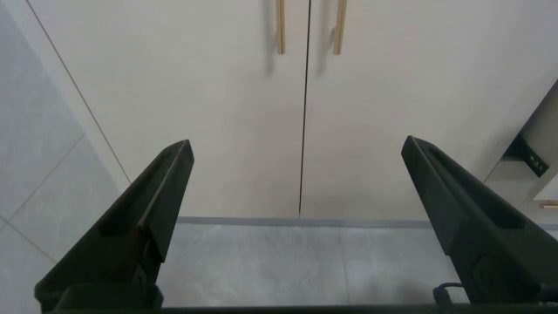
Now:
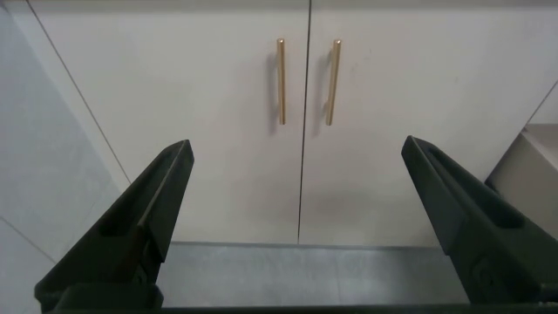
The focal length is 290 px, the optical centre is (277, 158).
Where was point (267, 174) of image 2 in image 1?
[263, 129]
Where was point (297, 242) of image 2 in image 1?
[299, 216]
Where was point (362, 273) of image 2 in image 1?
[370, 253]
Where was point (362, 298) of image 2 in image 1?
[371, 280]
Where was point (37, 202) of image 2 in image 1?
out of view
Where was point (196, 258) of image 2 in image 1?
[187, 238]
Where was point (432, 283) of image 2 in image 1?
[448, 264]
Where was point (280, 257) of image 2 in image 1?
[279, 237]
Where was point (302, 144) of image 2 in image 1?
[305, 87]
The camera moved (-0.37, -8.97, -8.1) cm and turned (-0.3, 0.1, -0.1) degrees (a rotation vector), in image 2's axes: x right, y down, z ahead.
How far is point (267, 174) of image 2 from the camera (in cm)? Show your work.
In image 1: (263, 129)
Lens distortion: small
With the camera's turn undone = (263, 129) rotated by (0.3, -0.1, 0.1) degrees = (263, 127)
Parallax in y = 127 - 174 = -47 px
Pixels from centre = 127 - 158 = -31 px
Depth = (focal length * move down - pixels from centre * move ahead) / parallax = (290 * (-8.97) - (-31) * (-8.1)) / (-47) = (-2601.3 - 251.1) / (-47) = -2852.4 / (-47) = 60.7 cm
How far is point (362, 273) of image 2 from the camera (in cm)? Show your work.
In image 1: (370, 253)
Lens distortion: small
With the camera's turn undone = (370, 253) rotated by (0.3, -0.1, 0.1) degrees = (369, 251)
Parallax in y = 251 - 273 = -22 px
Pixels from centre = 251 - 158 = 93 px
Depth = (focal length * move down - pixels from centre * move ahead) / parallax = (290 * (-8.97) - 93 * (-8.1)) / (-22) = (-2601.3 - (-753.3)) / (-22) = -1848 / (-22) = 84.0 cm
